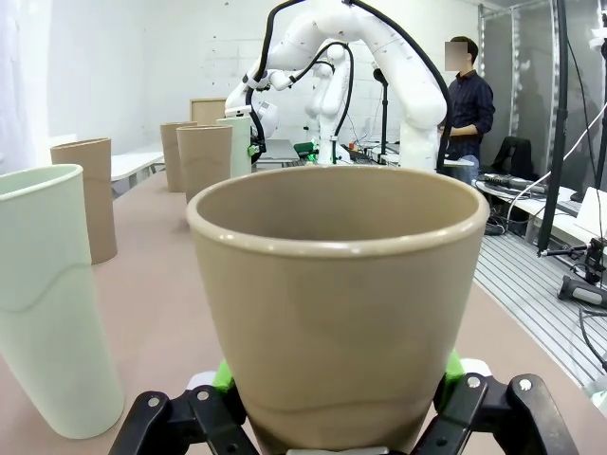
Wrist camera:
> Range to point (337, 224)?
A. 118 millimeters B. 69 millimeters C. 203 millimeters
A.
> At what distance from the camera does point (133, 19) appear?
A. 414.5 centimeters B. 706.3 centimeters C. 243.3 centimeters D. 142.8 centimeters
C.
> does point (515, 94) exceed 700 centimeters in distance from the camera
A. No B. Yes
A.
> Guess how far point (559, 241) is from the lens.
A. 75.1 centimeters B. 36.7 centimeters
A.
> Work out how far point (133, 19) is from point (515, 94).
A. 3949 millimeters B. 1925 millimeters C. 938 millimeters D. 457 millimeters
A.
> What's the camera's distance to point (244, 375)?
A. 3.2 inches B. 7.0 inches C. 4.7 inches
A.
